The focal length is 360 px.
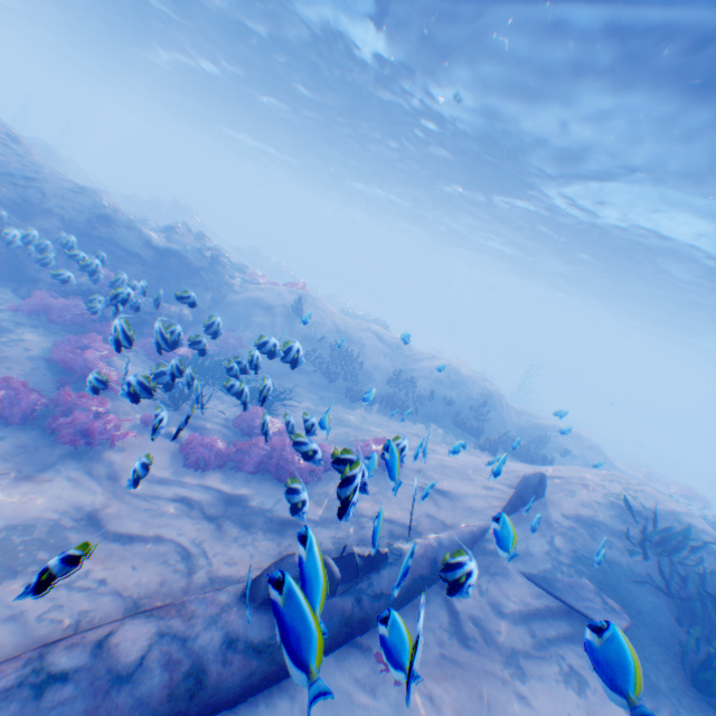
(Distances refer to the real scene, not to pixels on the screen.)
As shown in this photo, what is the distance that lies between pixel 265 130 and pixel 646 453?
4998 cm

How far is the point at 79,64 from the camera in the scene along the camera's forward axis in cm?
3591

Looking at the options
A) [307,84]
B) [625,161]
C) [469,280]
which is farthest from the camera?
[469,280]

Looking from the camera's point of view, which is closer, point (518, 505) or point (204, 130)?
point (518, 505)

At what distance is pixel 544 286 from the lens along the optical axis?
44.6 m

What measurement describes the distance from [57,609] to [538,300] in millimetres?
65153

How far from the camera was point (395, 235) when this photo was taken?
57719 mm

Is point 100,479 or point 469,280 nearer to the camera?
point 100,479

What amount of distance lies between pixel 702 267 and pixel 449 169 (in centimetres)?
1433

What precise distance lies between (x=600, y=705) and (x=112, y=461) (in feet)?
30.8

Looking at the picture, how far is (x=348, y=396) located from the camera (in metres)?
15.4

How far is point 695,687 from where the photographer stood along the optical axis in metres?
5.78

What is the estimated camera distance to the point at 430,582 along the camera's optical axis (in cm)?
671

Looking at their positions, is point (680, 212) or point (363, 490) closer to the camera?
point (363, 490)

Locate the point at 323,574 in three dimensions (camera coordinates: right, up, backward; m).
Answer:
(-0.21, -1.34, -2.22)

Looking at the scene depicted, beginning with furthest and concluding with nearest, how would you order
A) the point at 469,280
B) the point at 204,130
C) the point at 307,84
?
the point at 469,280 > the point at 204,130 > the point at 307,84

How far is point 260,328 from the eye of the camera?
1623 cm

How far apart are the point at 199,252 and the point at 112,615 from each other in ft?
43.6

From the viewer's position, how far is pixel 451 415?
15828 millimetres

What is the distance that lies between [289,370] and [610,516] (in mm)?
11906

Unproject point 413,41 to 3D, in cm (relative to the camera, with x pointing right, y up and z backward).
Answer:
(178, 1018, -1153)

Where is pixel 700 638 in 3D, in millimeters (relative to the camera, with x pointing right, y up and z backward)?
(6454, -5275, -6738)

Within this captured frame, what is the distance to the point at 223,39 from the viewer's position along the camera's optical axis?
56.2ft
